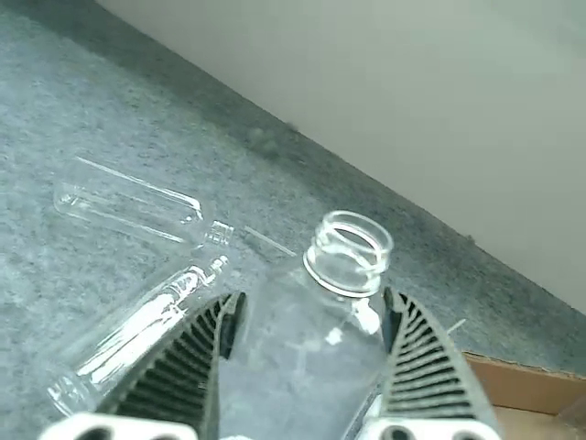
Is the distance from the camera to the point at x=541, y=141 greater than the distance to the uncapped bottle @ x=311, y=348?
Yep

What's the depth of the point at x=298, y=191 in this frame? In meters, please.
Around 0.415m

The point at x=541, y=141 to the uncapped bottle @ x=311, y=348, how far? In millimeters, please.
Around 378mm

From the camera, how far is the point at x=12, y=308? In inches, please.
Around 8.5in

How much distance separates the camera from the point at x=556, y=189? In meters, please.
Around 0.405m

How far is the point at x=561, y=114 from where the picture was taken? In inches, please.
Around 14.9in

